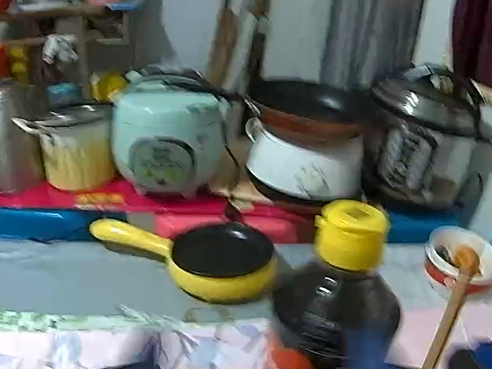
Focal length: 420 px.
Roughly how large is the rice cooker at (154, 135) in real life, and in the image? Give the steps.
Actual size ≈ 21.1 cm
Edge pixels: (111, 132), (225, 140)
Apparent size = √((225 − 111)² + (140 − 132)²) = 114 px
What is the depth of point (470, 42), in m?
0.795
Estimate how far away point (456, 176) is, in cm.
79.4
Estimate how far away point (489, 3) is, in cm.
73.1
